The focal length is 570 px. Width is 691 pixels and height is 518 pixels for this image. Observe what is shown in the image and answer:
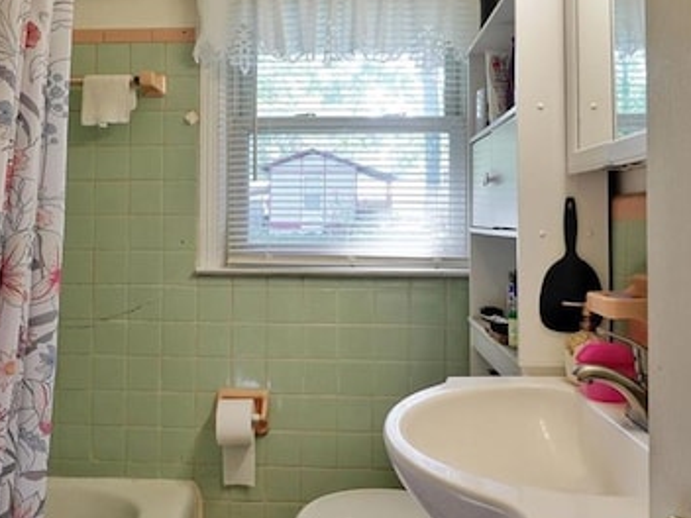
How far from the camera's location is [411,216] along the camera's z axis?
1878 mm

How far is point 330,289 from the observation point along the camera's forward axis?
1.85 metres

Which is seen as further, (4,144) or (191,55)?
(191,55)

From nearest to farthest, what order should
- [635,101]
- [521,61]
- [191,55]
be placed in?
1. [635,101]
2. [521,61]
3. [191,55]

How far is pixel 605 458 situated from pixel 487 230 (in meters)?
0.66

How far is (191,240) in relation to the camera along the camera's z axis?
1843mm

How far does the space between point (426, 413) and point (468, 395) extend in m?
0.11

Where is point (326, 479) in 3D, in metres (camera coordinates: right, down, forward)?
(-0.06, 0.68, 1.88)

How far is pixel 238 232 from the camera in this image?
1.88 metres

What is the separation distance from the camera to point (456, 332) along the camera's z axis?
1.86 m

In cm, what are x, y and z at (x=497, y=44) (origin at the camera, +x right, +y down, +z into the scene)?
(42, -60, 156)

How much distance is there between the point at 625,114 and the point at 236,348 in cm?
130

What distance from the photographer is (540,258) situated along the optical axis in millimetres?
1295

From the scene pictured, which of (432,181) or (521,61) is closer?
(521,61)

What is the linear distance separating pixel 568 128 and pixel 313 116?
860 millimetres

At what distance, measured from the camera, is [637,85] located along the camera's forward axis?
1027 mm

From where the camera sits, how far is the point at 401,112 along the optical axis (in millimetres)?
1858

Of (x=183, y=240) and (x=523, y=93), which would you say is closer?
(x=523, y=93)

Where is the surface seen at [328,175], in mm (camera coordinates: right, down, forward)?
(-58, -281, 1873)

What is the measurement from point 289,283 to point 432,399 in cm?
79

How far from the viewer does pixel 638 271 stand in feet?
3.84

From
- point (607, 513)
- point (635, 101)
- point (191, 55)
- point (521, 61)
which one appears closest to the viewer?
point (607, 513)

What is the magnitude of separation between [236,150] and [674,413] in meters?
1.54
